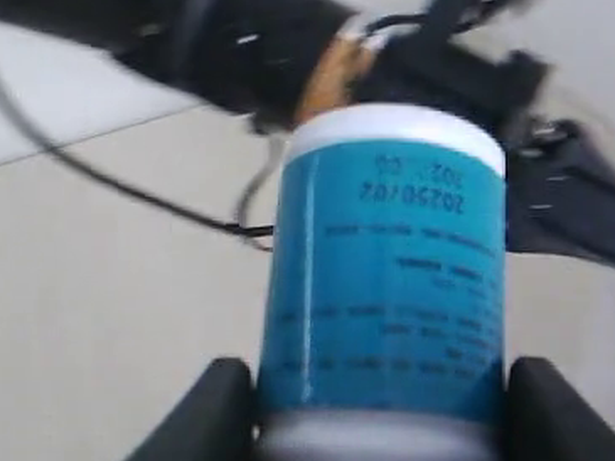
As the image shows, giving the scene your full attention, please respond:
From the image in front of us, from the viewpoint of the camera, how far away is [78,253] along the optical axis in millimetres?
684

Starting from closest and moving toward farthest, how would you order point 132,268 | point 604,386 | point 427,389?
point 427,389 < point 604,386 < point 132,268

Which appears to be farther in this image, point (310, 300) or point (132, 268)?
point (132, 268)

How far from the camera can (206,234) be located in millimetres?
688

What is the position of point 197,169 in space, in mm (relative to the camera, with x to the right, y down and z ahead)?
(-98, -56, 763)

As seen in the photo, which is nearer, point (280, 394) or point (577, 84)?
point (280, 394)

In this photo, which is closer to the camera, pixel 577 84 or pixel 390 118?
pixel 390 118

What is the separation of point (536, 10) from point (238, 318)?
41.9 cm

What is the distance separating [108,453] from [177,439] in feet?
1.51

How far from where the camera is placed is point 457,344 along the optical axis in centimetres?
10.6

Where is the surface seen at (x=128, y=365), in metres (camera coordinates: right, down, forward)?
(-0.120, 0.091, 0.582)

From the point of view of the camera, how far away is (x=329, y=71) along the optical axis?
0.32m

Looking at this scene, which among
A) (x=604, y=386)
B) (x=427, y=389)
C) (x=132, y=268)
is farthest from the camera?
(x=132, y=268)

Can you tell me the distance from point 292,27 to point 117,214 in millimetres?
429

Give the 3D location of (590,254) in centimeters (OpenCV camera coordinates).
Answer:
(11.1, 1.0, 32.0)

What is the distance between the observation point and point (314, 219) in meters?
0.12

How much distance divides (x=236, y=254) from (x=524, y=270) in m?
0.22

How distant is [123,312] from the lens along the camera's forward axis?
625mm

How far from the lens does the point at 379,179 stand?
0.372 ft

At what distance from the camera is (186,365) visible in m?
0.58

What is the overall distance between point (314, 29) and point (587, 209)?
12.8cm

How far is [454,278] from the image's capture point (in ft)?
0.36
